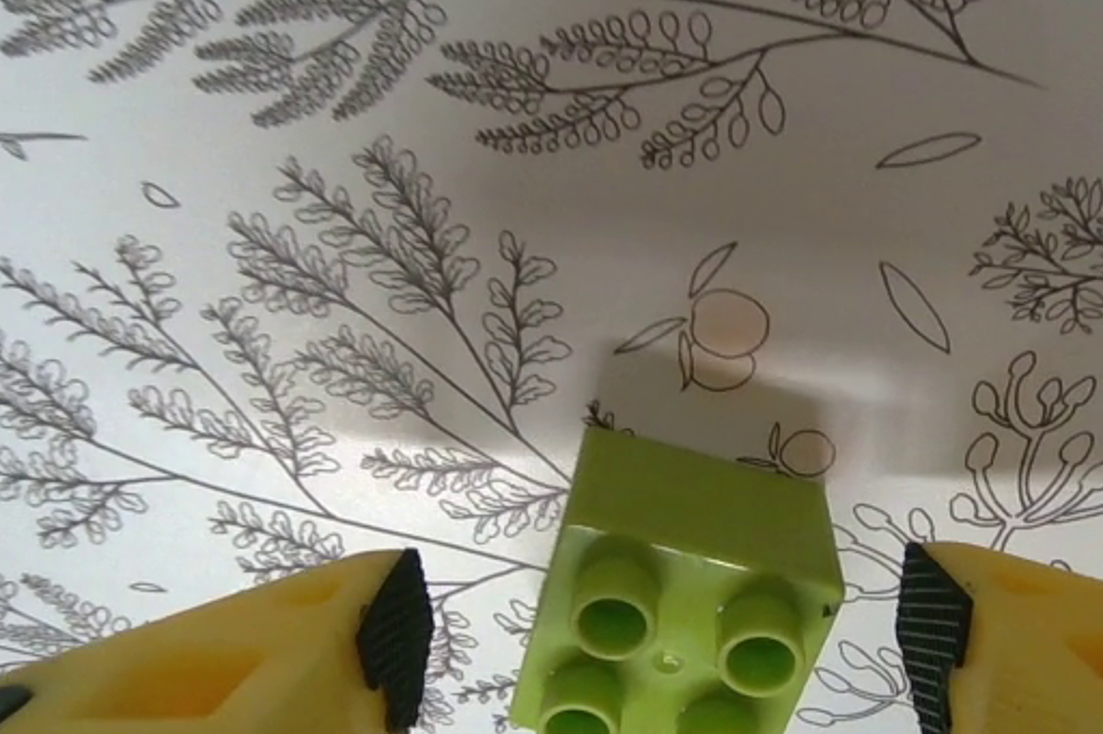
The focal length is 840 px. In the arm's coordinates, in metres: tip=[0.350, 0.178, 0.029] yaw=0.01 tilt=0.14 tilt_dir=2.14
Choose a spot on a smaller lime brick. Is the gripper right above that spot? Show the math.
Smaller lime brick: pixel (694, 588)
Going straight down, the gripper lands at: (665, 586)
Gap right in the image ≈ 0.003 m
Gap up in the image ≈ 0.001 m
Image right, in the arm's axes = (cos(yaw), sin(yaw)) = (cos(0.01), sin(0.01)) = (1.000, 0.010)
Image up, in the arm's axes = (-sin(yaw), cos(yaw)) = (-0.010, 1.000)
Move = gap right · image right + gap up · image up = 0.003 · (1.000, 0.010) + 0.001 · (-0.010, 1.000) = (0.003, 0.001) m
New position = tip + move = (0.350, 0.178) + (0.003, 0.001) = (0.353, 0.179) m
Length of the move = √(0.003² + 0.001²) = 0.003 m
Lined up (within 0.02 m)? 0.003 < 0.02, so yes
